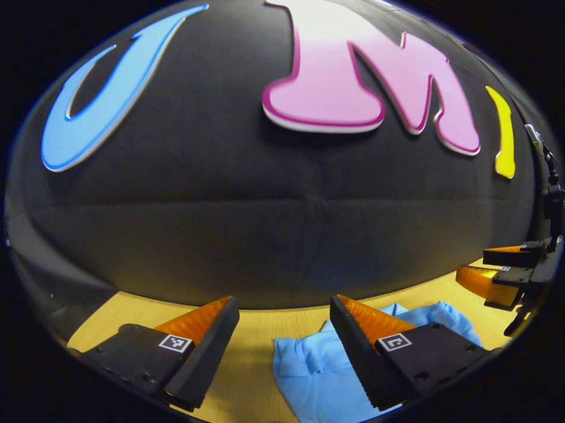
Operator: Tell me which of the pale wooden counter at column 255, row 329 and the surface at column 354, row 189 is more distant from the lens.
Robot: The pale wooden counter at column 255, row 329.
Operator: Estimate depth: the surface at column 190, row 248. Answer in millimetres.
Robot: About 191 mm.
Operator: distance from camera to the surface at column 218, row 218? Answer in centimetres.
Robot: About 17.8 cm.
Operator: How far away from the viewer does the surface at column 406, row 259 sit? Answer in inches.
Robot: About 9.0 in.
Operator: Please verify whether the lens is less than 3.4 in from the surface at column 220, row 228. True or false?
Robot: False.
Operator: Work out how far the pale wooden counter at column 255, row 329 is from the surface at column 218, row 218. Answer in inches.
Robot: About 8.7 in.
